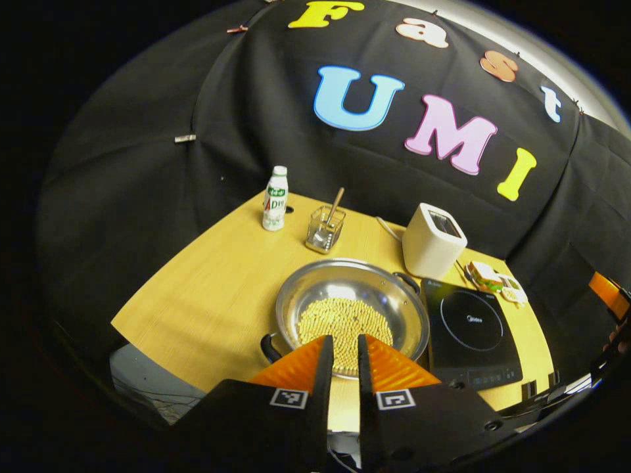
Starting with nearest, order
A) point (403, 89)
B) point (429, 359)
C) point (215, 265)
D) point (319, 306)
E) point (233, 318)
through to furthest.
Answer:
point (429, 359) → point (233, 318) → point (319, 306) → point (215, 265) → point (403, 89)

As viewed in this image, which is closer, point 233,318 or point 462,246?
point 233,318

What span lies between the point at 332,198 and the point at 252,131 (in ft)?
1.607

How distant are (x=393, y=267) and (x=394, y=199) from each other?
423 mm

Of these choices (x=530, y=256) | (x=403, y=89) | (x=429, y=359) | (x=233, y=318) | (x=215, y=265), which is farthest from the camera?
(x=530, y=256)

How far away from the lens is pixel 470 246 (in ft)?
2.945

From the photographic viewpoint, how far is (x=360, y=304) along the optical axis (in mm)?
402

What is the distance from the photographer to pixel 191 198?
0.852m

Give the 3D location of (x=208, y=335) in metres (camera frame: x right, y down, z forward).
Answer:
(-0.191, 0.184, 0.290)

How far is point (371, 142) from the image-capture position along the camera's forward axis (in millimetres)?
735

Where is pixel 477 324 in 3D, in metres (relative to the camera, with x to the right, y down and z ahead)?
(0.346, 0.223, 0.327)

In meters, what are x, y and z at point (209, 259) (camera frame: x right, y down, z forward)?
(-0.249, 0.058, 0.447)

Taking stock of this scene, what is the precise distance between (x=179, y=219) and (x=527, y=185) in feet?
5.576

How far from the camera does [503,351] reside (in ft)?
0.808

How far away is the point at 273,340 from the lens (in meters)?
0.313

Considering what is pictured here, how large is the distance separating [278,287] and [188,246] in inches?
10.31

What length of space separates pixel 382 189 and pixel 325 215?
37.8 centimetres

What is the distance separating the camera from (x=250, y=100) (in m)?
0.673

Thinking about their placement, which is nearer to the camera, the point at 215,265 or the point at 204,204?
the point at 215,265

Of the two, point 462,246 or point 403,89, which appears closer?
point 462,246

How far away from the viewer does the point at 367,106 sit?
25.47 inches

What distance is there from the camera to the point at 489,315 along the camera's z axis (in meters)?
0.350

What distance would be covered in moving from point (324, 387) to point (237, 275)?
15.45 inches
